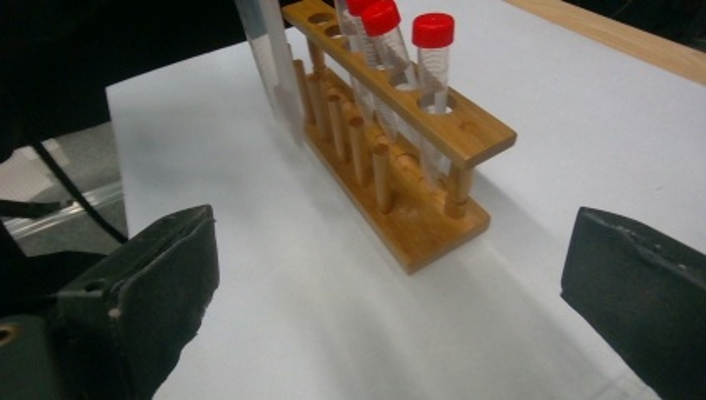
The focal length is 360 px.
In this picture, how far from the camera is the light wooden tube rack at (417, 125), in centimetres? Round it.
approx. 21 centimetres
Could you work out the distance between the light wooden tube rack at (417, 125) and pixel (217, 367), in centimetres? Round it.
approx. 18 centimetres
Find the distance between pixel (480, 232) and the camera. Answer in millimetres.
approx. 248 millimetres
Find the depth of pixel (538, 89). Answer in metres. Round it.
approx. 0.35 metres
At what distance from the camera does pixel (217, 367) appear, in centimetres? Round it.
approx. 21 centimetres
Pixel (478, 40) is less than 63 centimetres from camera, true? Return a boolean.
true
